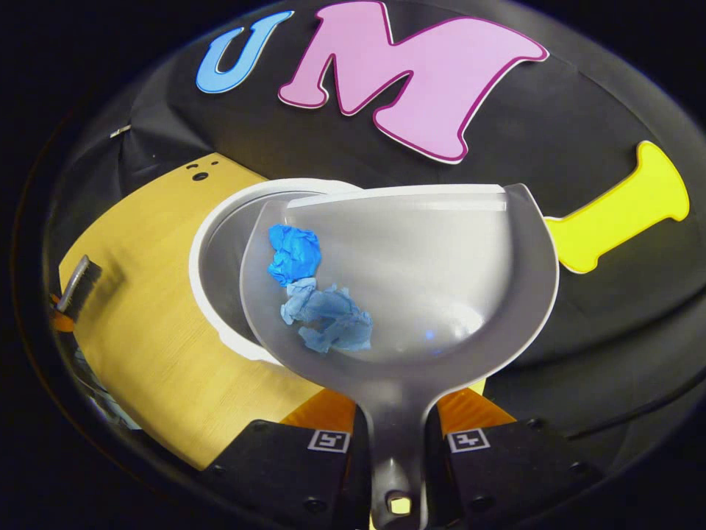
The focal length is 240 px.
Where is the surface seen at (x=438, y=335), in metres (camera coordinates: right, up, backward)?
(0.054, -0.051, -0.137)

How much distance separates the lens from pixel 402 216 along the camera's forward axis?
16.1cm

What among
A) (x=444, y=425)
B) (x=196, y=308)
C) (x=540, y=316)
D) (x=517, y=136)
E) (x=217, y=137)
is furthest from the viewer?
(x=217, y=137)

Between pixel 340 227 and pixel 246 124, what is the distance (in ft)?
1.743

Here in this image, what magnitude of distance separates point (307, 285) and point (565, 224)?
0.355 meters

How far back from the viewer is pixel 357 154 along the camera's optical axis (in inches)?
15.04

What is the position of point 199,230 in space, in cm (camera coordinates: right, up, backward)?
(-14.5, 3.7, -18.3)

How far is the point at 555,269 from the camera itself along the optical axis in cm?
10.1

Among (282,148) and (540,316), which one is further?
(282,148)

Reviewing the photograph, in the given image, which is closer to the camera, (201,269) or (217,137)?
(201,269)

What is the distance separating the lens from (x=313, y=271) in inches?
6.92

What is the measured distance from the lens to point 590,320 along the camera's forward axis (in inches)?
11.14

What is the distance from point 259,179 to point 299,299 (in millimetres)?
574

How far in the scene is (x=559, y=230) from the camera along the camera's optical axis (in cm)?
24.6

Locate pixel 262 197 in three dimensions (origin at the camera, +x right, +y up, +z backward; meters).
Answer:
(-0.099, 0.081, -0.233)

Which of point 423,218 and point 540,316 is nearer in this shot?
point 540,316

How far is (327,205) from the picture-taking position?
6.91 inches

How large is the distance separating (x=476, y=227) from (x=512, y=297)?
2.39 inches

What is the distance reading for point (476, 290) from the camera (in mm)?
141

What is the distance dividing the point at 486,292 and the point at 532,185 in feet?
0.799

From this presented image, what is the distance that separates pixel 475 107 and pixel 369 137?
18.2cm

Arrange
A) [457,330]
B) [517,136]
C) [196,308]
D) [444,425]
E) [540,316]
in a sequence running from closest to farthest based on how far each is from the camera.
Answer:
[444,425] < [540,316] < [457,330] < [517,136] < [196,308]

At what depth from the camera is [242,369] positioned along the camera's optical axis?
31.4 cm
